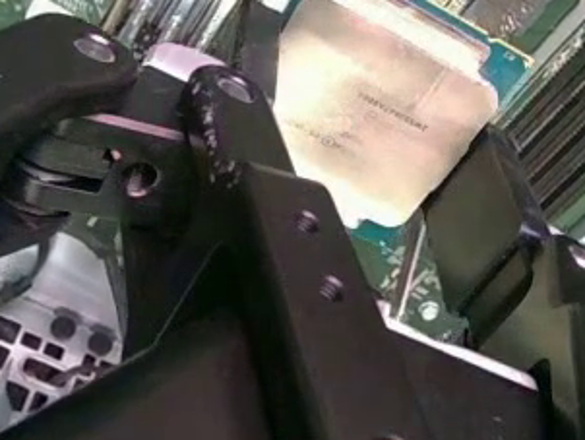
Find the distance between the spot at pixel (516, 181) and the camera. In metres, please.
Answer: 0.136 metres
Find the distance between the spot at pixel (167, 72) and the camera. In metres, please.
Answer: 0.119 metres
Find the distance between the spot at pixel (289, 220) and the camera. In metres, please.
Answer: 0.084 metres
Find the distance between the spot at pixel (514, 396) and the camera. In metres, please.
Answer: 0.090 metres
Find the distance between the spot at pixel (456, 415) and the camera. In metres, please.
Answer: 0.083 metres
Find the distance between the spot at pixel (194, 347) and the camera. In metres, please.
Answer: 0.074 metres
